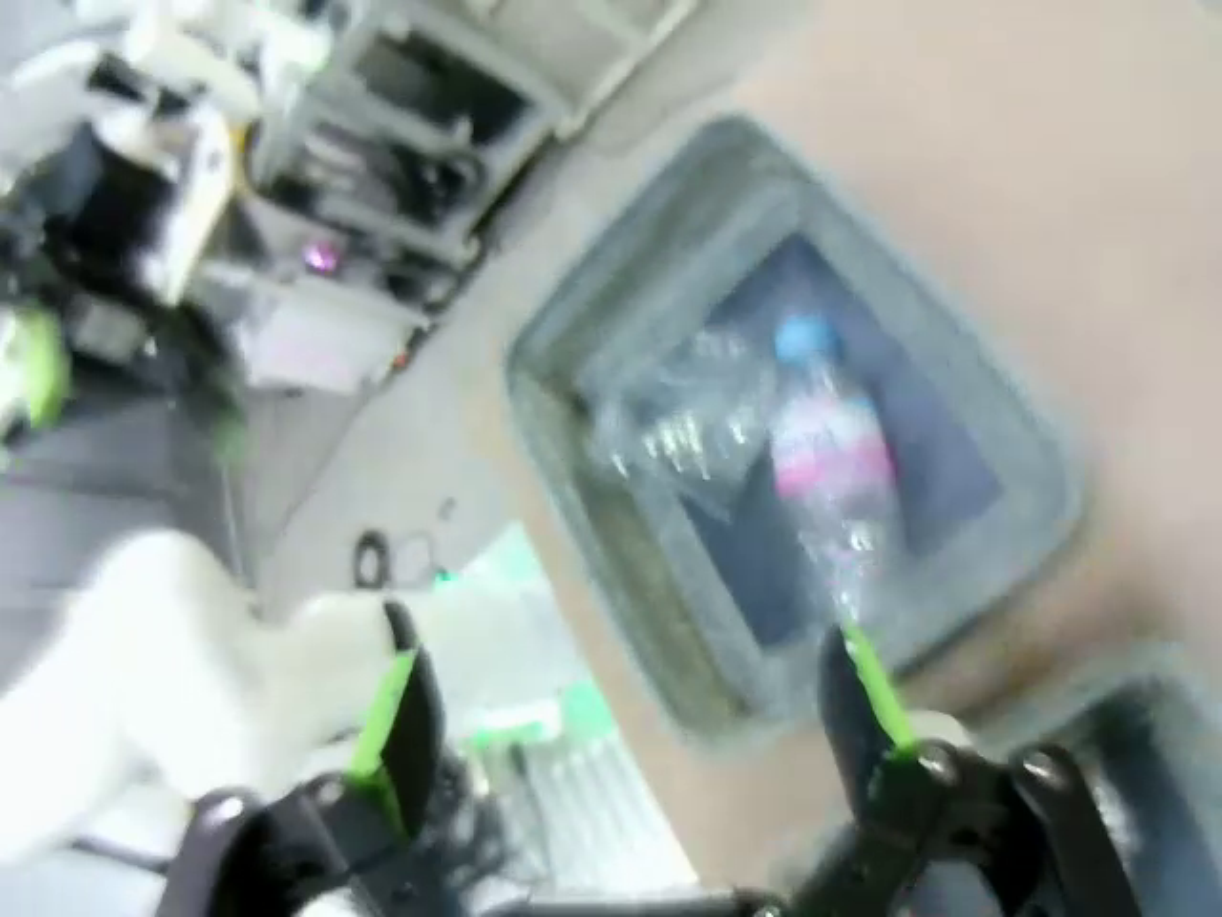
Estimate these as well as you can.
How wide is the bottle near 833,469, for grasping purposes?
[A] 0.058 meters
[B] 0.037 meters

[A]

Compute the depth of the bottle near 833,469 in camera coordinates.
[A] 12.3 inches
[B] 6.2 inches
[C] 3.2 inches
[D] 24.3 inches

[A]

